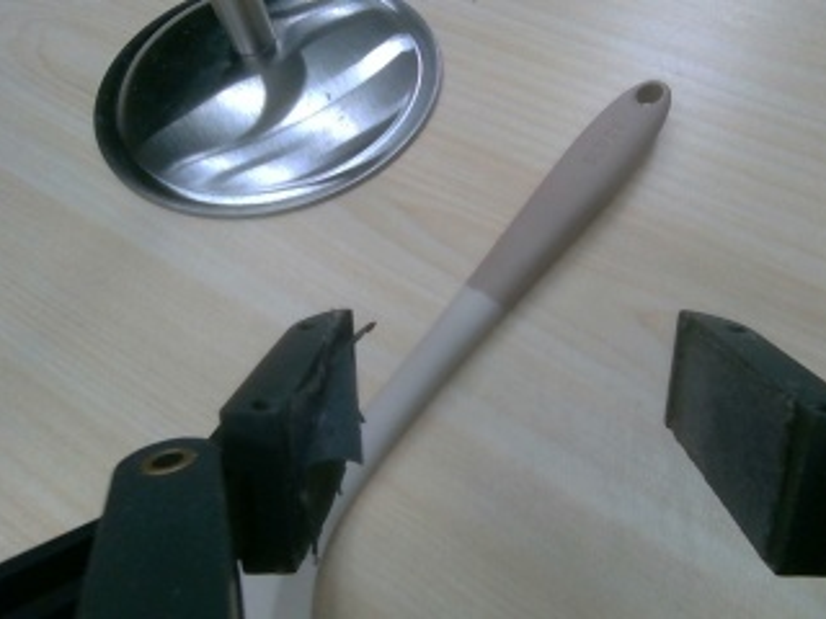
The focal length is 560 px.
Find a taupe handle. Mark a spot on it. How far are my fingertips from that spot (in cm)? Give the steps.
Where the fingertips would meet: pixel (505, 341), depth: about 11.2 cm
Taupe handle: pixel (600, 161), depth: about 20.3 cm
Ahead = object depth - fingertip depth = 20.3 - 11.2 = 9.1 cm
Right of the fingertips: about 4.1 cm
Down from the fingertips: about -6.0 cm
Total distance = sqrt(ahead^2 + right^2 + down^2) = sqrt(9.1^2 + 4.1^2 + (-6.0)^2) = 11.6 cm
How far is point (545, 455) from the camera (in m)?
0.169
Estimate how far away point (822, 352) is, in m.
0.181
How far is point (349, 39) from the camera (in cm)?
24.3
